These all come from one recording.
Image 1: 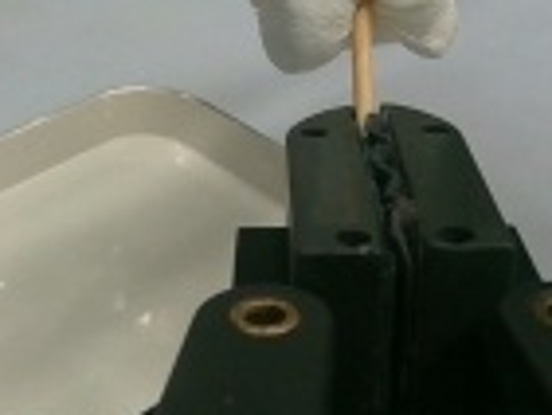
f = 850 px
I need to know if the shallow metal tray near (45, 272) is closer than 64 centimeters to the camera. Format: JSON {"value": true}
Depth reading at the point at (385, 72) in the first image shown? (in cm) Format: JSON {"value_cm": 40.0}
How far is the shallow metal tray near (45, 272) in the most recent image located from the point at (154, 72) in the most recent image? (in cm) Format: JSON {"value_cm": 13.2}
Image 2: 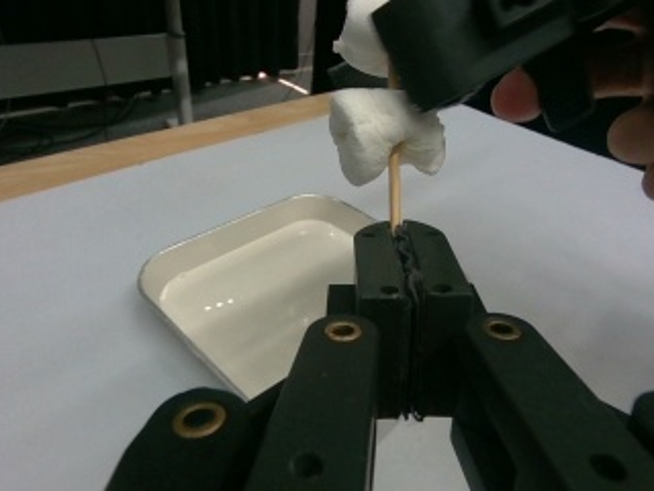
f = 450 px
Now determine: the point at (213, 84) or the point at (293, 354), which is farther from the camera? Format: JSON {"value": "point at (213, 84)"}
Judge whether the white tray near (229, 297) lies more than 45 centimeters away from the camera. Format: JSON {"value": false}
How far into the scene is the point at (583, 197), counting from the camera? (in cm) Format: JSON {"value_cm": 40.1}
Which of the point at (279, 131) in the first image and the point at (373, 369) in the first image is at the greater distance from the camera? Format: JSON {"value": "point at (279, 131) in the first image"}
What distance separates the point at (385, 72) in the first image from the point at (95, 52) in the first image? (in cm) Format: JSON {"value_cm": 13.4}
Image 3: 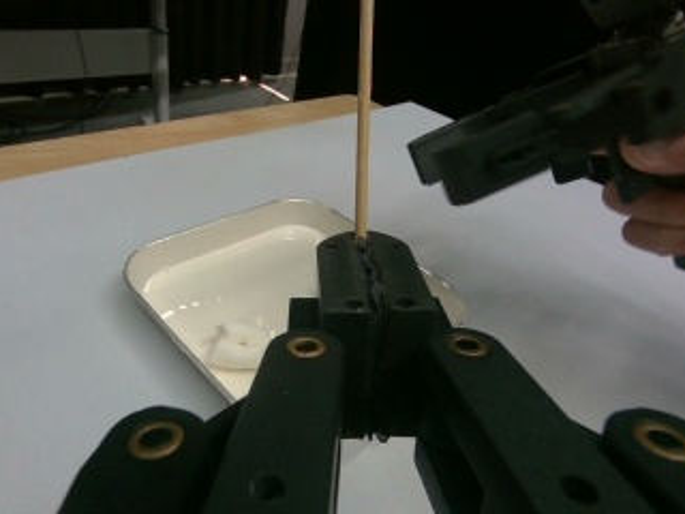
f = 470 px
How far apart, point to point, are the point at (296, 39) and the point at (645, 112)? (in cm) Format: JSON {"value_cm": 265.5}
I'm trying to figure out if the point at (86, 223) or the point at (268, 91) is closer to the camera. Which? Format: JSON {"value": "point at (86, 223)"}
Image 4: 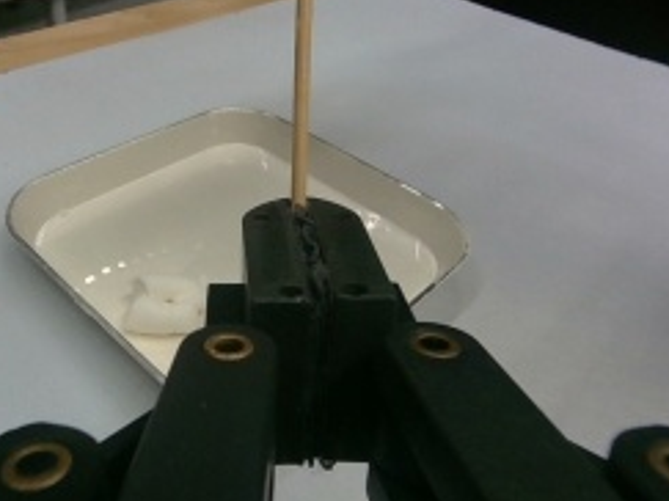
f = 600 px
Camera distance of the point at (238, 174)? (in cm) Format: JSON {"value_cm": 29.5}
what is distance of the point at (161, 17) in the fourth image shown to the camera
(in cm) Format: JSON {"value_cm": 48.6}
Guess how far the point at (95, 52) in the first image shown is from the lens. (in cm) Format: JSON {"value_cm": 37.8}
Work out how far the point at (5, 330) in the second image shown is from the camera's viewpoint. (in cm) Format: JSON {"value_cm": 23.3}
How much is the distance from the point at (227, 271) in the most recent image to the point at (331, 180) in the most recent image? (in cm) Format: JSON {"value_cm": 8.1}
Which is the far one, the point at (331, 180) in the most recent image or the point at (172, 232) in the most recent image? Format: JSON {"value": "point at (331, 180) in the most recent image"}
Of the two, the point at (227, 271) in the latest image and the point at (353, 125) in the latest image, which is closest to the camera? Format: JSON {"value": "point at (227, 271) in the latest image"}
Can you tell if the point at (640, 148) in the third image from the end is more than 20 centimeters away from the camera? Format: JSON {"value": false}
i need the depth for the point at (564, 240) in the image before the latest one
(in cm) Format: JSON {"value_cm": 40.0}
